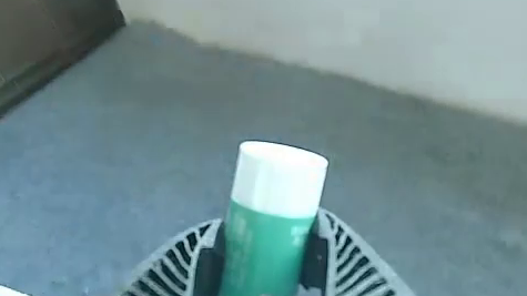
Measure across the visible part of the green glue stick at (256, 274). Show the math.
Physical span ≈ 1.8 cm
Edges: (224, 268), (298, 283)
Span in pixels = √((298 - 224)² + (283 - 268)²) = 76 px
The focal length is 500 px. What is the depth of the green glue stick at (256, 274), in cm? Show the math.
Distance from the camera = focal length · physical span / span in pixels = 500 · 1.8 / 76 = 11.8 cm
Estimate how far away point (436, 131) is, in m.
0.46
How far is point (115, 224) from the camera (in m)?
0.46
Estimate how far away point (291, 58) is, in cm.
58.2
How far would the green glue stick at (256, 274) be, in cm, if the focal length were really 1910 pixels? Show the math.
Distance from the camera = focal length · physical span / span in pixels = 1910 · 1.8 / 76 = 45.2 cm
